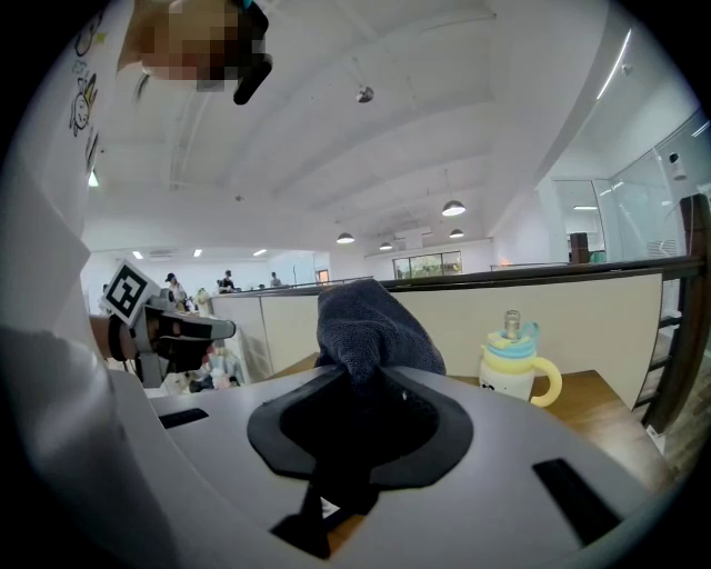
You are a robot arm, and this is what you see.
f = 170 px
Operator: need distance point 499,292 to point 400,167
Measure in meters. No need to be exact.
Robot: It comes to 3.92 meters.
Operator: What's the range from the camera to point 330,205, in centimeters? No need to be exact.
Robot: About 460 centimeters.
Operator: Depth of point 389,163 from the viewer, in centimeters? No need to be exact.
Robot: Depth: 317 centimeters.
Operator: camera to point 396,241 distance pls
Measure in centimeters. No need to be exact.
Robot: Point 396,241 sits about 621 centimeters away.
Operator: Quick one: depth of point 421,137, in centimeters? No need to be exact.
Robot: About 243 centimeters.
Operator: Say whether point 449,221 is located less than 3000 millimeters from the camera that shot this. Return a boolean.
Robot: False
